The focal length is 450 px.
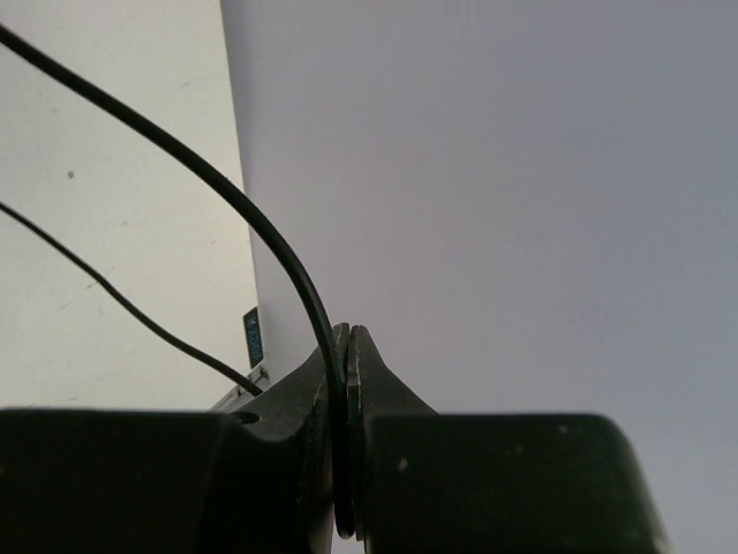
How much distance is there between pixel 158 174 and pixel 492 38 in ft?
1.216

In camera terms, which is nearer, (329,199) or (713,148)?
(713,148)

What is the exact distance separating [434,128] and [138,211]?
328 mm

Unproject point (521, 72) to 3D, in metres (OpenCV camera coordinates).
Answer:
(0.138, -0.192, 0.406)

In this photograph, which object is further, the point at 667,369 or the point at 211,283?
the point at 211,283

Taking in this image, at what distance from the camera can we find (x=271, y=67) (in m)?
0.524

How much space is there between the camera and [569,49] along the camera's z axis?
381 millimetres

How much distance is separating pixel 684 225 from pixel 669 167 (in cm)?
5.6

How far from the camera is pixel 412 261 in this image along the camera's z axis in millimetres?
555

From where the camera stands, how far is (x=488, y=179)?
465 mm

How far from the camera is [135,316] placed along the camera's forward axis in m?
0.514

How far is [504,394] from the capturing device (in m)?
0.581

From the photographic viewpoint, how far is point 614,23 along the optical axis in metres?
0.360

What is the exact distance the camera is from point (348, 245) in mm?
591

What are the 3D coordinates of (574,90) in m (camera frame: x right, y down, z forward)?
(0.180, -0.170, 0.393)

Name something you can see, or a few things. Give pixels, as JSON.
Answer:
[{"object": "cable", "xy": [232, 196]}]

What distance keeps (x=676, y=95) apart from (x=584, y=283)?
188 mm

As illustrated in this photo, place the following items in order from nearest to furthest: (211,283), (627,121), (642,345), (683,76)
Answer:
(683,76), (627,121), (642,345), (211,283)
